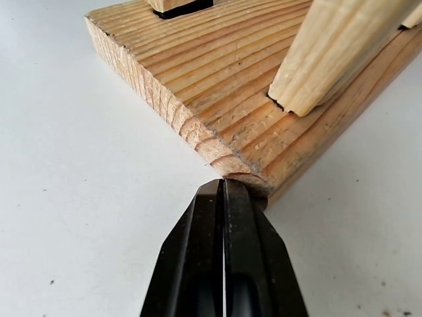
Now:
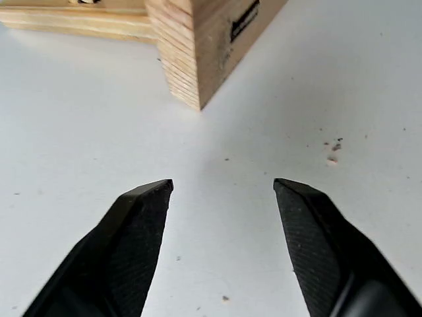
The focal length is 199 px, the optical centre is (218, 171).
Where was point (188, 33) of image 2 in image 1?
moved
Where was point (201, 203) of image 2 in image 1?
out of view
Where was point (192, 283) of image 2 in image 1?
out of view
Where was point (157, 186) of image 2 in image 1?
on the gripper
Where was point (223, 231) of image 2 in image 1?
out of view
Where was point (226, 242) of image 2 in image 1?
out of view
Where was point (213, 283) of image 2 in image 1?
out of view
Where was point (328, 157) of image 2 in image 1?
out of view
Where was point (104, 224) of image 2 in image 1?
on the gripper
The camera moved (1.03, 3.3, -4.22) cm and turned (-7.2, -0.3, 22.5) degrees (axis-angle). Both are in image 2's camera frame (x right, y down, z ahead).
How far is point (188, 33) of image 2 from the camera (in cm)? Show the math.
Same point in image 1: it moved, so can't triangulate
Depth ≈ 8.9 cm
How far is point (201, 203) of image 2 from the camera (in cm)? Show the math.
Same point in image 1: out of view, so can't triangulate
Depth ≈ 10.9 cm
